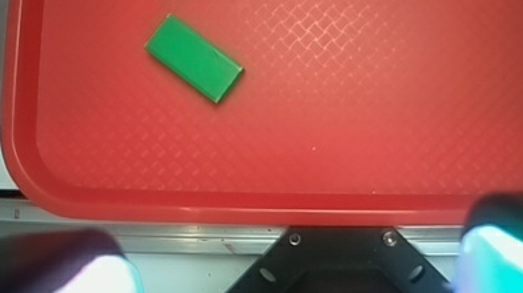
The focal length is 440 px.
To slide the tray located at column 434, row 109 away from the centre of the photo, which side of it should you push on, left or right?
left
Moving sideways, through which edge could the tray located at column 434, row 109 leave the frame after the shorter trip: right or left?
right
